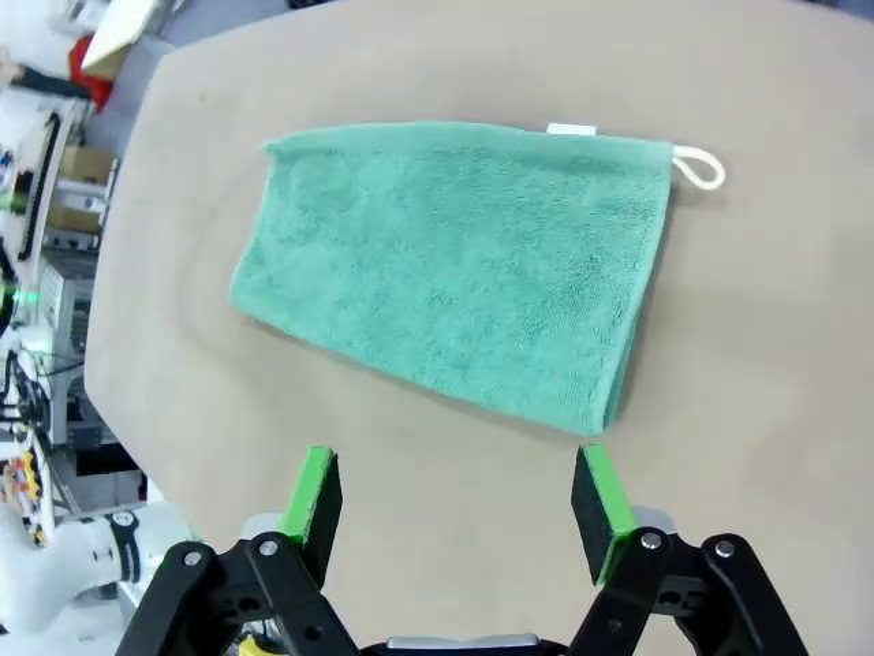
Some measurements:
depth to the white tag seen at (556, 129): 29.1 centimetres.
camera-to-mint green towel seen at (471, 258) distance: 31.1 centimetres.
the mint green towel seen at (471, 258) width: 17.4 centimetres.
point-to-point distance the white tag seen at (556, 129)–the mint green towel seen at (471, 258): 10.1 centimetres.
